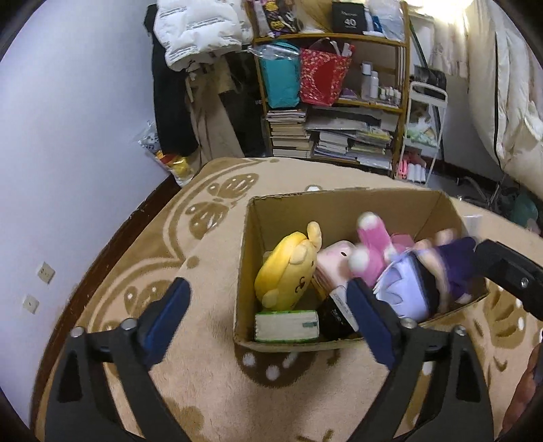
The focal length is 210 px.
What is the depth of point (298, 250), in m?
0.198
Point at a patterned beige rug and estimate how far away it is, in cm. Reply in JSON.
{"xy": [225, 392], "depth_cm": 18.3}
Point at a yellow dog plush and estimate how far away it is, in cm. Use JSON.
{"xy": [283, 278], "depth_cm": 19.7}
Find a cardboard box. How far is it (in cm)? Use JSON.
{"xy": [417, 212], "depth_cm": 22.5}
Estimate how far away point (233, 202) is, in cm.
41.4
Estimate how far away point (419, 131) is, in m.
0.727
